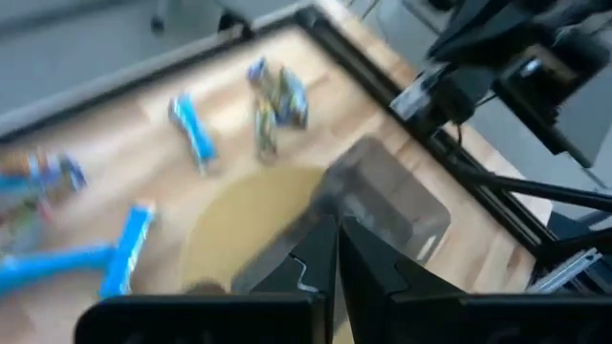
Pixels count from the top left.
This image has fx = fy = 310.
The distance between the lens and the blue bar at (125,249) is 14.4 inches.
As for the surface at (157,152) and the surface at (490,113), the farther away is the surface at (490,113).
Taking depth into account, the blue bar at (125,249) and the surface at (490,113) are 100.1 inches apart.
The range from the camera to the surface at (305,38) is 26.9 inches.
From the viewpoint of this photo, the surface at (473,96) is 21.5 inches away.
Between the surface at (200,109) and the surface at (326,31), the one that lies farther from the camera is the surface at (326,31).
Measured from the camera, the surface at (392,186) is 22.5 inches away.
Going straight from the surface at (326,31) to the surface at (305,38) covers 2.3 inches.
